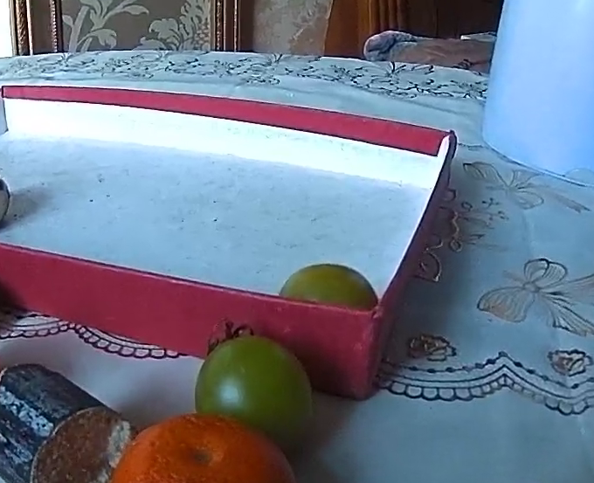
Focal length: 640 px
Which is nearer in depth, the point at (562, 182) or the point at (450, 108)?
The point at (562, 182)
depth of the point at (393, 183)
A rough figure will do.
0.36 meters
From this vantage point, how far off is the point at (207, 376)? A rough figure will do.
0.18 meters
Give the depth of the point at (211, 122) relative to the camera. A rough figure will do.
0.39 meters
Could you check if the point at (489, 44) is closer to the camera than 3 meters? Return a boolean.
True
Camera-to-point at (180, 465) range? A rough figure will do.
0.14 meters
